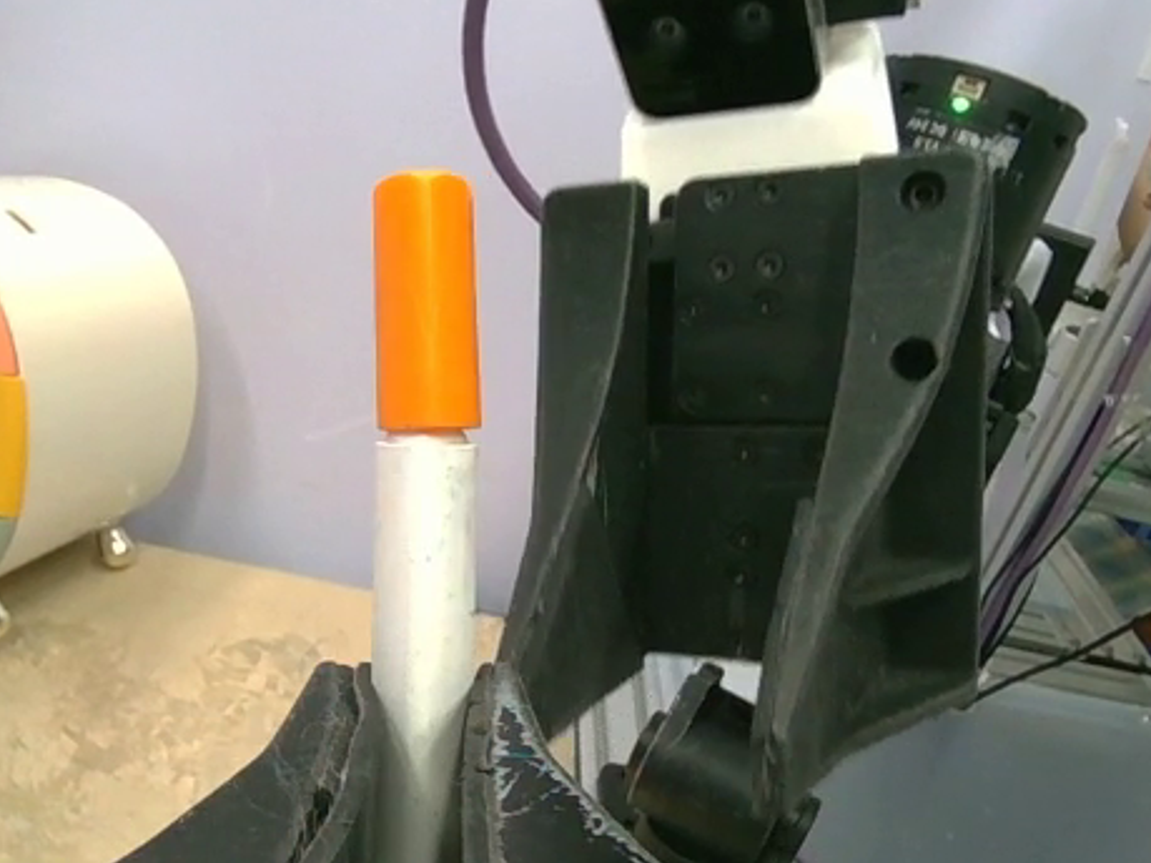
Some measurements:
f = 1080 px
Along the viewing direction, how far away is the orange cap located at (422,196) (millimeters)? 126 millimeters
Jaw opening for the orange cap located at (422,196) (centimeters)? 1.2 centimeters
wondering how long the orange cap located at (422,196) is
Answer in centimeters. 3.0 centimeters
